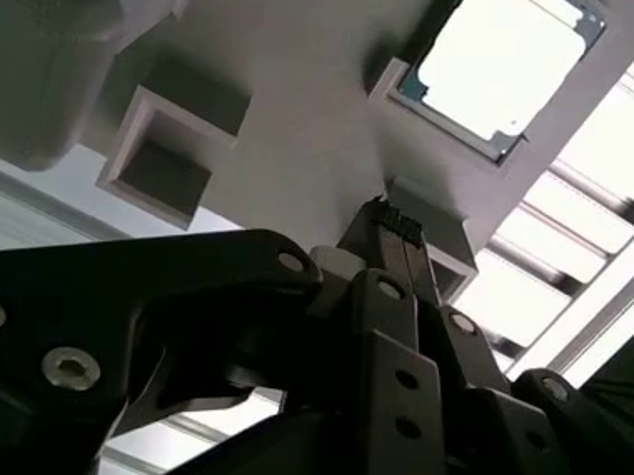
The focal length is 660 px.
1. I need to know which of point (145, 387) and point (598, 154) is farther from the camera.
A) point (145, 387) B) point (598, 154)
B
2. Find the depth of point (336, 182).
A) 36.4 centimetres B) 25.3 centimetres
B
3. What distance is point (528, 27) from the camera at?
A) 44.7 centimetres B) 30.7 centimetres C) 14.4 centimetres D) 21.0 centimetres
D
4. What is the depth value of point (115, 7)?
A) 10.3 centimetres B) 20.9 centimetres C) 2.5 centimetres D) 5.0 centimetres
A
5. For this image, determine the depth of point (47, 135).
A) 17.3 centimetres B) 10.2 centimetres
B
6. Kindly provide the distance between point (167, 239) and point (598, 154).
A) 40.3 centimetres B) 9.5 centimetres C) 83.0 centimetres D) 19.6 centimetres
D
